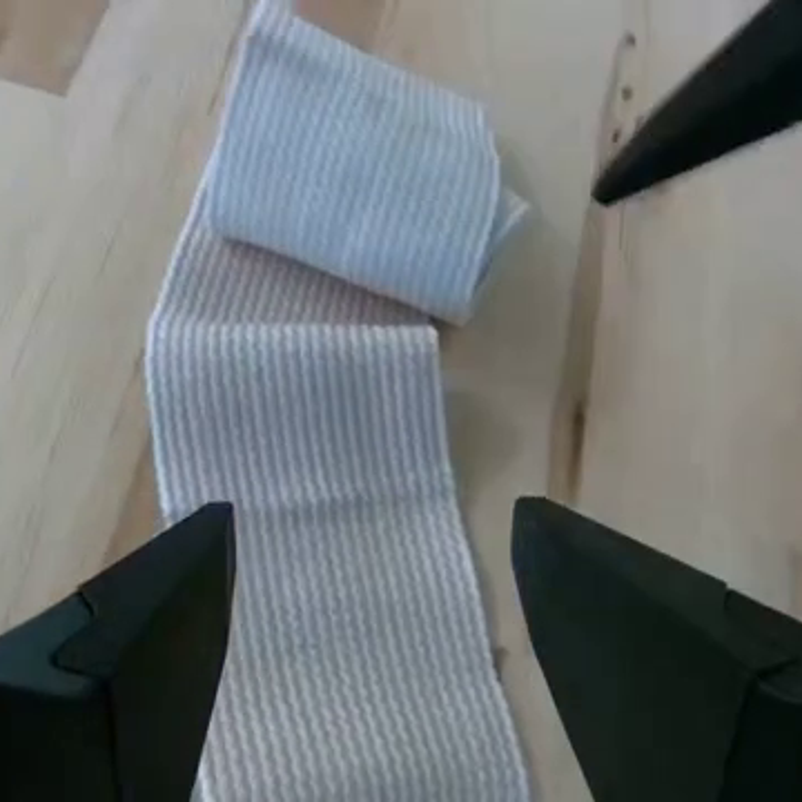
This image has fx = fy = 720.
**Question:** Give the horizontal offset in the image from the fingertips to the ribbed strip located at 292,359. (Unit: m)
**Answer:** The left-right offset of the ribbed strip located at 292,359 with respect to the end effector is 0.013 m to the left.

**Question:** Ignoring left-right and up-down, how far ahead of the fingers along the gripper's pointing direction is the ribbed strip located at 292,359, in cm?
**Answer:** Along where the gripper points, the separation between its tips and the ribbed strip located at 292,359 is 9.5 cm.

